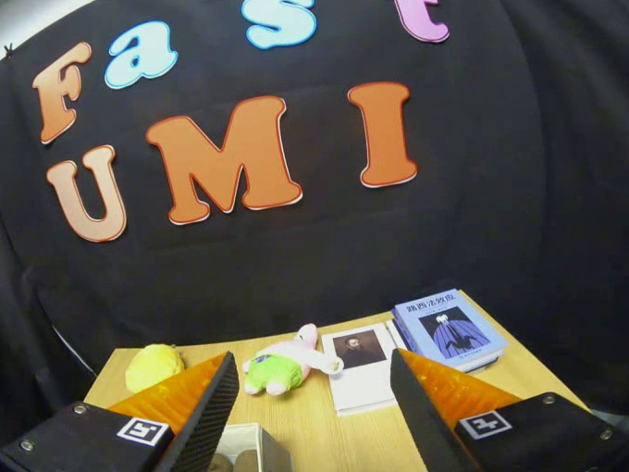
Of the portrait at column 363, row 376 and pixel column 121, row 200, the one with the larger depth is pixel column 121, row 200.
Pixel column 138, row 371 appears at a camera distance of 56 cm.
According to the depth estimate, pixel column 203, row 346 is 78 cm from the camera.
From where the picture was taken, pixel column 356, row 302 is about 88 cm away.
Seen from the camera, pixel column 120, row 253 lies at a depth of 76 cm.
